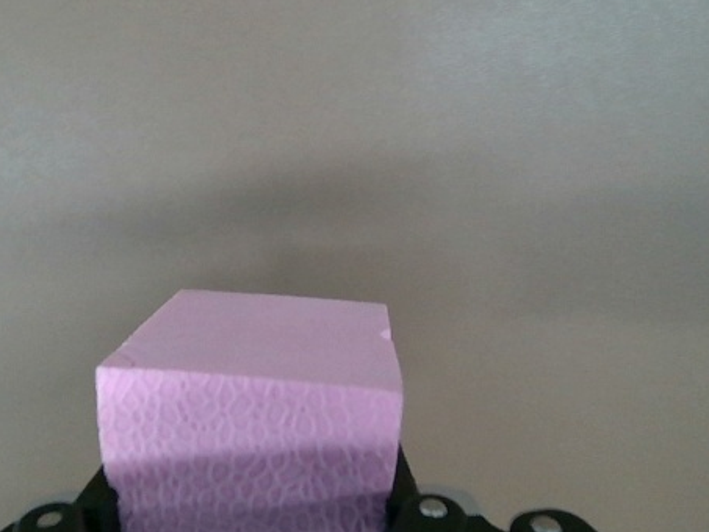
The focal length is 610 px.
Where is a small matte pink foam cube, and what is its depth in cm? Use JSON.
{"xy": [251, 409], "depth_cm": 11.8}
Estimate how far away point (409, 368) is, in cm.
34.1
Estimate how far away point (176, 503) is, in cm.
12.2
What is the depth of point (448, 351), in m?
0.34
